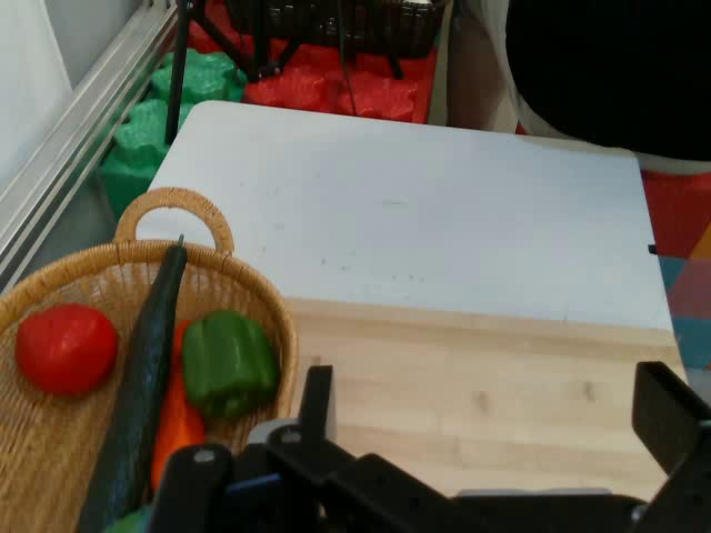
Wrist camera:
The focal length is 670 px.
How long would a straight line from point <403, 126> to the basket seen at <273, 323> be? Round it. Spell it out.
Forty centimetres.

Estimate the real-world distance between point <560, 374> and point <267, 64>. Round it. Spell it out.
One hundred eight centimetres.

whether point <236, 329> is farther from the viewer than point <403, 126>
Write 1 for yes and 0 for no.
0

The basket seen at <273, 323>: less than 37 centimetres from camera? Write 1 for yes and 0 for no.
0

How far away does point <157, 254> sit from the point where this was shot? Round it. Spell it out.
Sixty centimetres.

